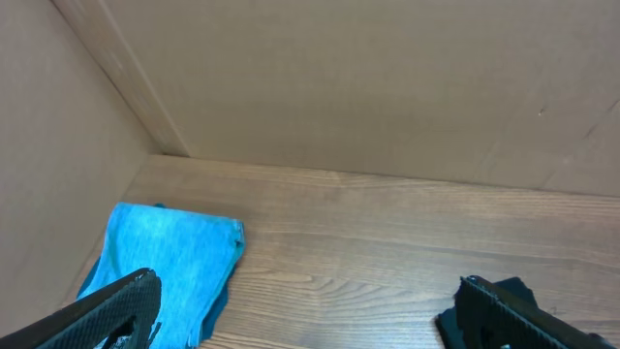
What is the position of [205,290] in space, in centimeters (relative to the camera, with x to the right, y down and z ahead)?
(-17.6, 19.2, 52.2)

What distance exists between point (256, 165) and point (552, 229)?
25.82 inches

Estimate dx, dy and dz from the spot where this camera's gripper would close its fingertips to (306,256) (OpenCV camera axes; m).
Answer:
(-0.008, 0.129, 0.536)

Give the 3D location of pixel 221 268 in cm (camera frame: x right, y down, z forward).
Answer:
(-15.4, 15.9, 53.8)

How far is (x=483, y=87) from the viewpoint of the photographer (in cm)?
50.7

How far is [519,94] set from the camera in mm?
507

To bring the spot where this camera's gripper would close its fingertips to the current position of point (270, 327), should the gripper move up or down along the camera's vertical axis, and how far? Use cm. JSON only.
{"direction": "down", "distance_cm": 23.7}

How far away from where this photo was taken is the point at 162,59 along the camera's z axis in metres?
0.56

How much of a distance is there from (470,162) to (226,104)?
1.687 feet

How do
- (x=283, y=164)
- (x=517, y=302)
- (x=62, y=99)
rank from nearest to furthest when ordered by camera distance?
(x=517, y=302) → (x=62, y=99) → (x=283, y=164)

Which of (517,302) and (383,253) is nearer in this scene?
(517,302)

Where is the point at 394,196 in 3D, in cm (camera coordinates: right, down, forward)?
(18.6, 4.8, 70.2)

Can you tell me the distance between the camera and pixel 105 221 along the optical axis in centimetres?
70.1

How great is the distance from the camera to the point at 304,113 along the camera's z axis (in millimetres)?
613

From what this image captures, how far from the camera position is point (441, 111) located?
559 mm

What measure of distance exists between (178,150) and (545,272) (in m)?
0.84

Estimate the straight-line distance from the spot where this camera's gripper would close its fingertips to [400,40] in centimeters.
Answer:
45.4

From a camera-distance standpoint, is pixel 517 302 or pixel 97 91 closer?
pixel 517 302

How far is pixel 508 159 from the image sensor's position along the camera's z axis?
2.072 ft

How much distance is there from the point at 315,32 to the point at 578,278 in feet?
2.10

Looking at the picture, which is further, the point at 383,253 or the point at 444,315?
the point at 383,253

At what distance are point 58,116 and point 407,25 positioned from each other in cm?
60.9

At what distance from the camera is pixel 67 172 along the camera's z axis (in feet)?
1.94

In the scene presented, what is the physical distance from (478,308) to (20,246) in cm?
69.7

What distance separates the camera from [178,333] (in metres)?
0.49

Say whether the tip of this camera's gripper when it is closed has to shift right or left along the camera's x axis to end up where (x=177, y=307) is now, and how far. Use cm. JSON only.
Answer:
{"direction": "left", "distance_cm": 21.8}

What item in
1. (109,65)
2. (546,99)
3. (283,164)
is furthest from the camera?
(283,164)
